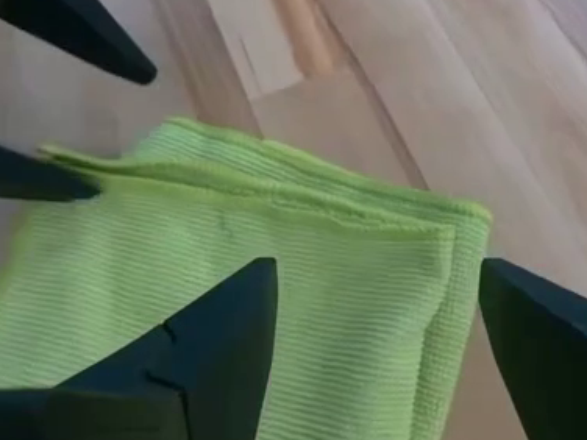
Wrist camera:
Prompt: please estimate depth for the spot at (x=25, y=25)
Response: Approx. 18.7 cm

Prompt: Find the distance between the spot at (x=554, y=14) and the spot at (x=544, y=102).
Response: Approx. 4.4 cm

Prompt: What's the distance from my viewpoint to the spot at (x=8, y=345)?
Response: Approx. 18.2 cm

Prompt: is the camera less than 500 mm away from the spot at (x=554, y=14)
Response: Yes

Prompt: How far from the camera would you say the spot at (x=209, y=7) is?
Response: Approx. 23.5 cm

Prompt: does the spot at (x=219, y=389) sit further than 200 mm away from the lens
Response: No

